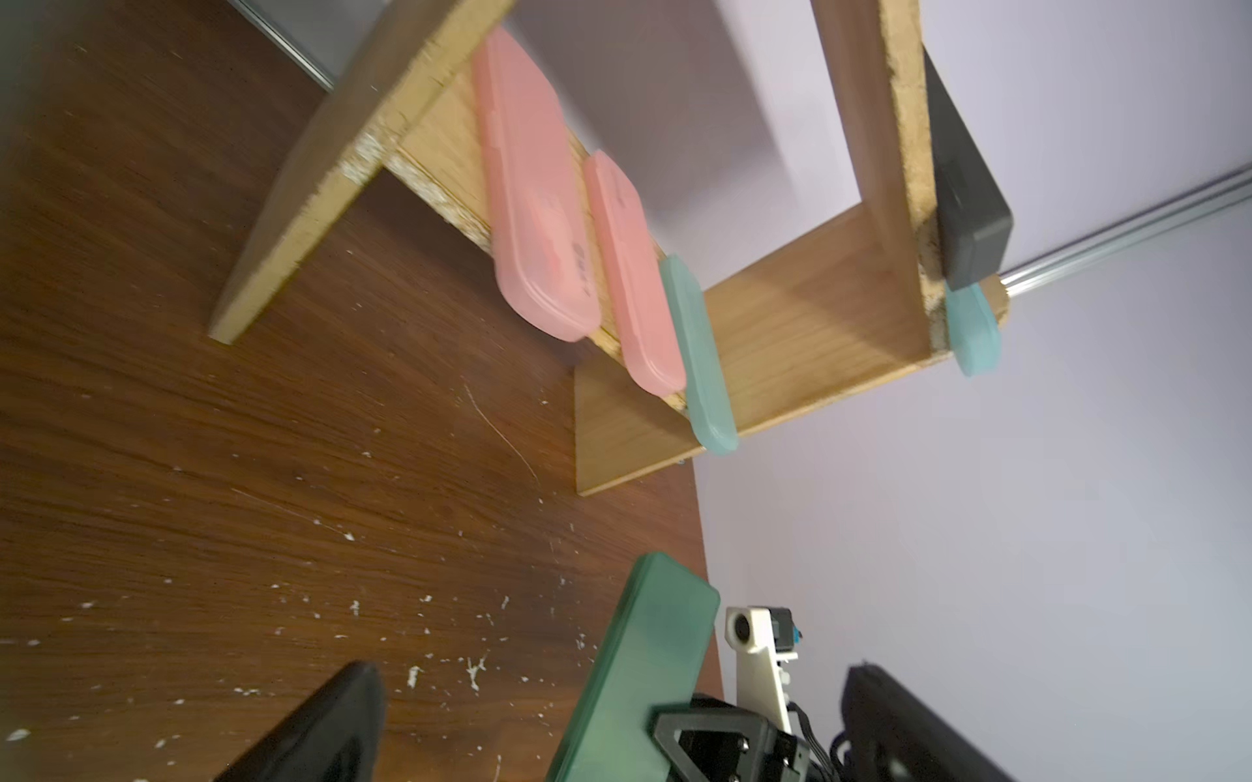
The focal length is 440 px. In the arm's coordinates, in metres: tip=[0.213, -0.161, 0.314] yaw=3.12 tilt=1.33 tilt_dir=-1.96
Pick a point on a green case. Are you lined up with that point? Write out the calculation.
Green case: at (654, 647)
Spot straight below the gripper: (154, 742)
Error right in the image ≈ 0.197 m
Error up in the image ≈ 0.055 m
Image right, in the arm's axes = (cos(yaw), sin(yaw)) = (cos(3.12), sin(3.12)) = (-1.000, 0.022)
Image up, in the arm's axes = (-sin(yaw), cos(yaw)) = (-0.022, -1.000)
Move = error right · image right + error up · image up = 0.197 · (-1.000, 0.022) + 0.055 · (-0.022, -1.000) = (-0.198, -0.051) m
Target = tip + move = (0.213, -0.161) + (-0.198, -0.051) = (0.015, -0.212) m
Distance to move = √((-0.198)² + (-0.051)²) = 0.204 m
Lined up (within 0.02 m)? 0.204 ≥ 0.02, so no
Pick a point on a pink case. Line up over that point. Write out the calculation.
Pink case: at (641, 307)
Spot straight below the gripper: (154, 742)
Error right in the image ≈ 0.103 m
Error up in the image ≈ 0.265 m
Image right, in the arm's axes = (cos(yaw), sin(yaw)) = (cos(3.12), sin(3.12)) = (-1.000, 0.022)
Image up, in the arm's axes = (-sin(yaw), cos(yaw)) = (-0.022, -1.000)
Move = error right · image right + error up · image up = 0.103 · (-1.000, 0.022) + 0.265 · (-0.022, -1.000) = (-0.109, -0.263) m
Target = tip + move = (0.213, -0.161) + (-0.109, -0.263) = (0.104, -0.424) m
Distance to move = √((-0.109)² + (-0.263)²) = 0.285 m
Already lined up (within 0.02 m)? 0.285 ≥ 0.02, so no
